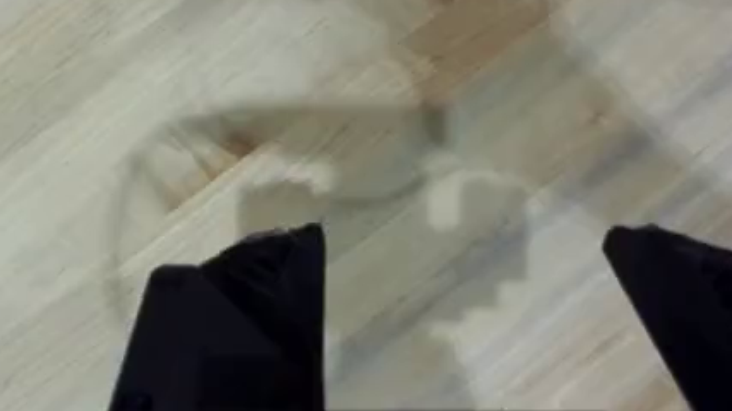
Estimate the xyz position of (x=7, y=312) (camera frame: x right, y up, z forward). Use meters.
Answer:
(-0.233, -0.070, 0.392)

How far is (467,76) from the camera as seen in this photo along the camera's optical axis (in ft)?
1.39

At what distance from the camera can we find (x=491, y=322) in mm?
431

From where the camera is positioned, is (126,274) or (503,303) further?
(503,303)

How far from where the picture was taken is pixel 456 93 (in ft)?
1.38

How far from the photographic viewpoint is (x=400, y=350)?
424 millimetres

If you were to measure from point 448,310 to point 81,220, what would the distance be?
0.821ft

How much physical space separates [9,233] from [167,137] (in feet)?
0.39

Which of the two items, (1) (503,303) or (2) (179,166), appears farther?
(1) (503,303)

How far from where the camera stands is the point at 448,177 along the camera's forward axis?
42.3 cm

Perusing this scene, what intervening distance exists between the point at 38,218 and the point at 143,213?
0.07 metres

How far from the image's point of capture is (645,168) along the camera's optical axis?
1.441 ft

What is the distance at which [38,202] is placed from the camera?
392 mm

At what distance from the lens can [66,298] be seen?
0.40 m

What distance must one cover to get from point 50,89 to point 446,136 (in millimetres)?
261

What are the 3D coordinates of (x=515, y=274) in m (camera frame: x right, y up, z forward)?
(0.100, -0.047, 0.431)

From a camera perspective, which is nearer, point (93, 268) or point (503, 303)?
point (93, 268)

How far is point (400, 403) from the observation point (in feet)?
1.39

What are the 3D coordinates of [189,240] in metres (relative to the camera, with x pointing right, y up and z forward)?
(-0.116, -0.023, 0.404)

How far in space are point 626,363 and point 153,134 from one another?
13.99 inches

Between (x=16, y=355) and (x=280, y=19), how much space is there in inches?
10.99
